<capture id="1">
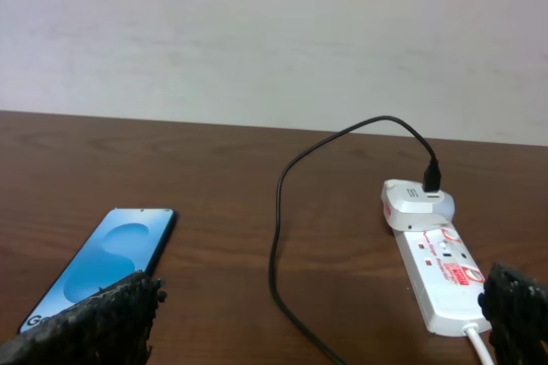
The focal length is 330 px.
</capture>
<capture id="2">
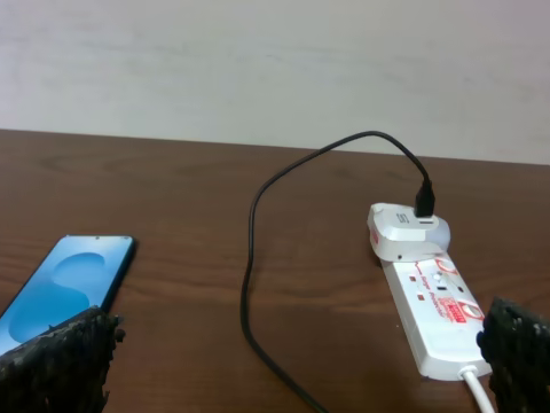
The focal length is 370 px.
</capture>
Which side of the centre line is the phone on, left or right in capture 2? left
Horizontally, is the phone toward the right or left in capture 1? left
